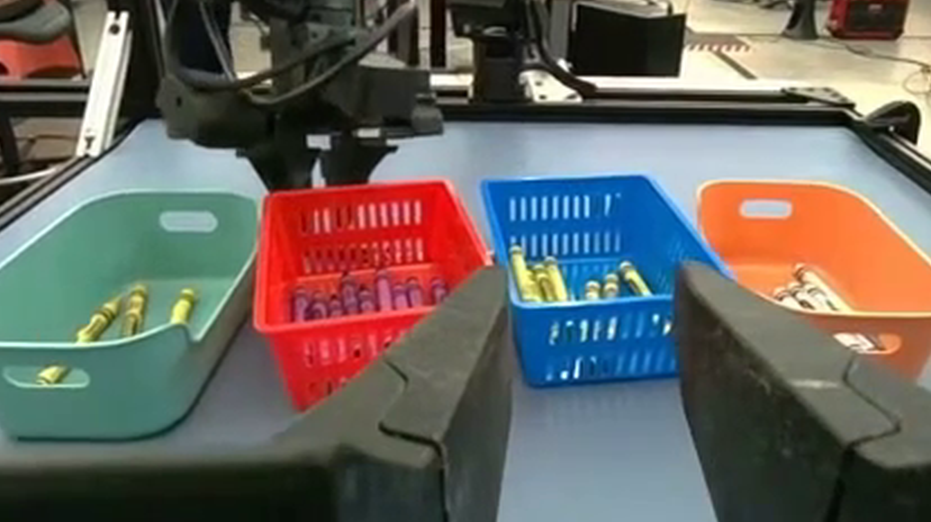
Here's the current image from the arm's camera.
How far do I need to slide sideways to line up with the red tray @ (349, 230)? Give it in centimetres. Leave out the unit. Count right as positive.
-11.7
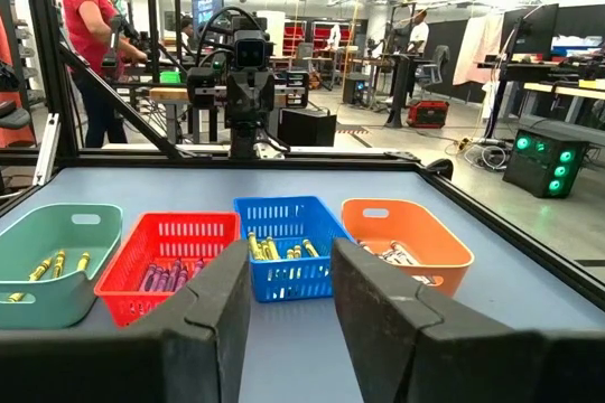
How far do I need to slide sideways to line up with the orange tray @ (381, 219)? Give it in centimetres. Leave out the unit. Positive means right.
15.2
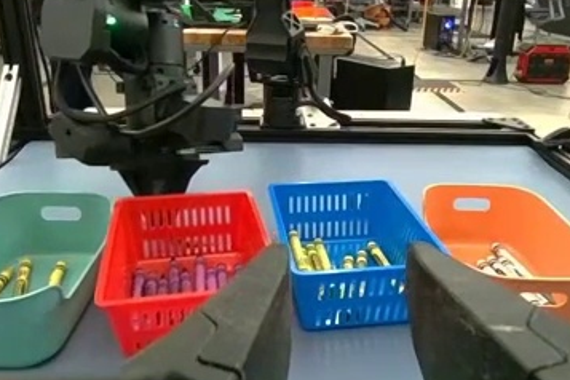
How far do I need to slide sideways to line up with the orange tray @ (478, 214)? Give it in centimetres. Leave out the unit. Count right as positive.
15.3
